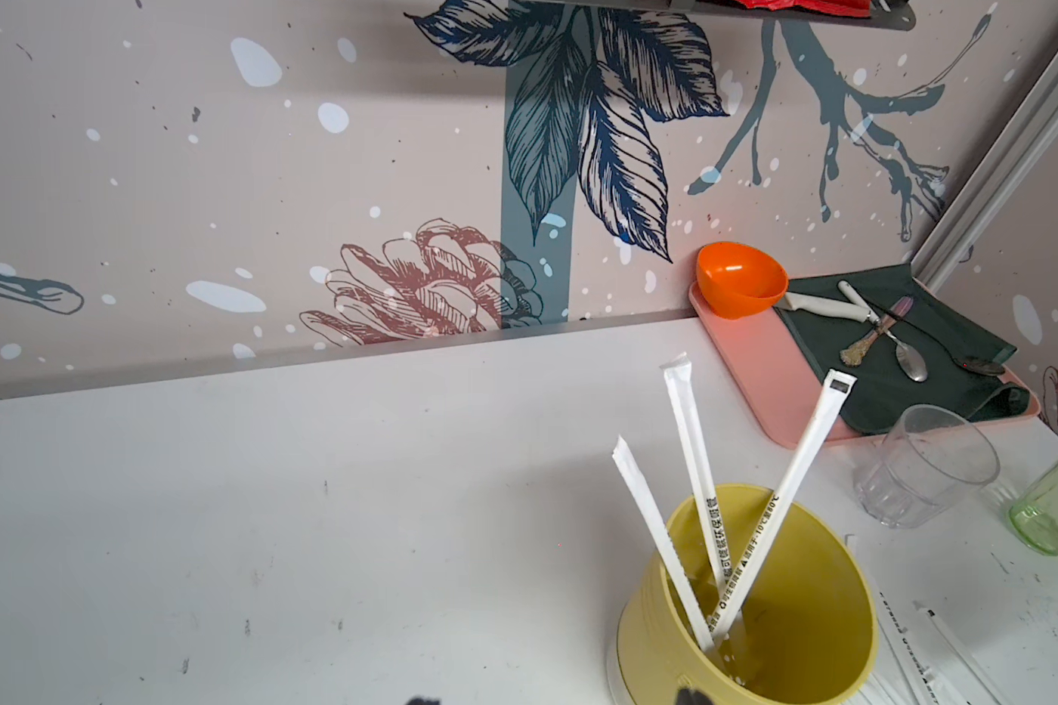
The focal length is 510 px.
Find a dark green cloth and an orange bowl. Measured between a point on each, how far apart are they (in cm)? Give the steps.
Dark green cloth: at (941, 335), depth: about 68.5 cm
Orange bowl: at (741, 276), depth: about 66.4 cm
Difference in the image plane: about 28.5 cm
Depth difference = 68.5 - 66.4 = 2.1 cm
Total distance = sqrt(difference in the image plane^2 + depth difference^2) = sqrt(28.5^2 + 2.1^2) = 28.6 cm
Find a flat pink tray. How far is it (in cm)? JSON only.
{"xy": [752, 375], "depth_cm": 60.0}
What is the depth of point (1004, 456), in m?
0.576
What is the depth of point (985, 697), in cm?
40.4
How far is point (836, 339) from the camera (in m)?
0.658
